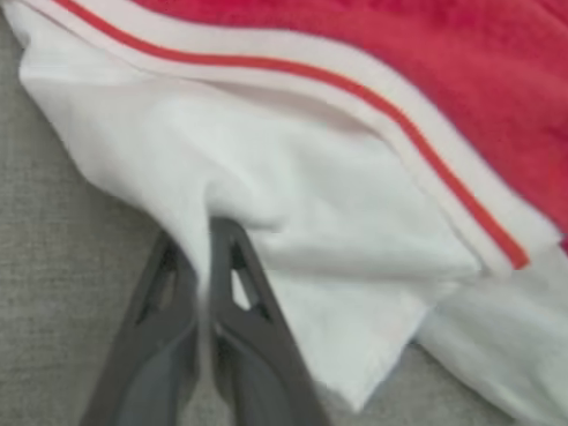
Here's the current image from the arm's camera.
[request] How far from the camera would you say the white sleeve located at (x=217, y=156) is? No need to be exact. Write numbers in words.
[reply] Eleven centimetres.
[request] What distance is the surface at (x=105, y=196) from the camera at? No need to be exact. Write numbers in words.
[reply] Thirteen centimetres.
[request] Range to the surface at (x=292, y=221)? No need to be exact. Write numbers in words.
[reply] Twelve centimetres.
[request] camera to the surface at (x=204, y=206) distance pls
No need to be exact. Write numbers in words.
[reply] Eleven centimetres.
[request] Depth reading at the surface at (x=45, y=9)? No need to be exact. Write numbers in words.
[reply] Thirteen centimetres.
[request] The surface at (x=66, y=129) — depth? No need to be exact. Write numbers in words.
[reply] Twelve centimetres.
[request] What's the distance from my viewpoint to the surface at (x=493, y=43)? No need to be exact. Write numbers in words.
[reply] Thirteen centimetres.
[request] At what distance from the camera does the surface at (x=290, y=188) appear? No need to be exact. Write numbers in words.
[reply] Twelve centimetres.
